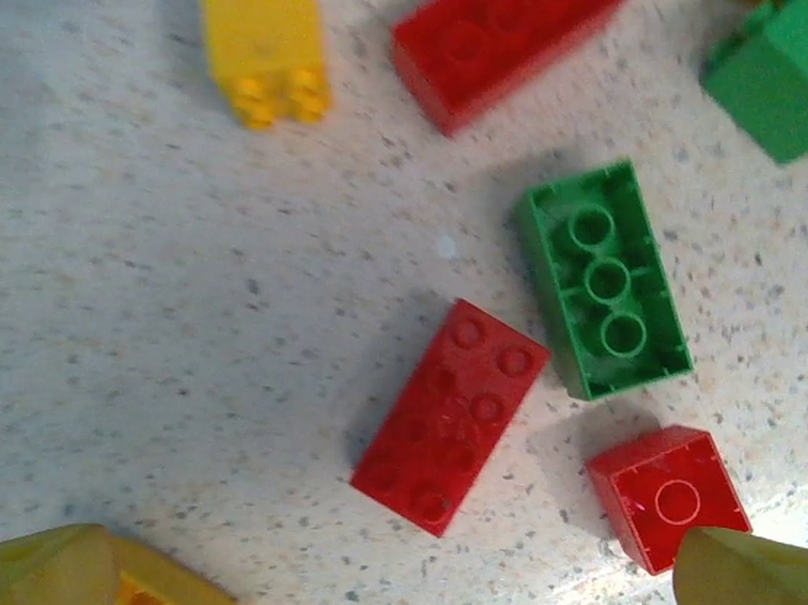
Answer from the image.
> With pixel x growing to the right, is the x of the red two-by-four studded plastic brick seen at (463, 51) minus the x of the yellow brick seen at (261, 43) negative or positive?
Positive.
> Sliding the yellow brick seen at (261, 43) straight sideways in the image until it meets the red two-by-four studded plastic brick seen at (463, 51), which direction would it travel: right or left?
Right.
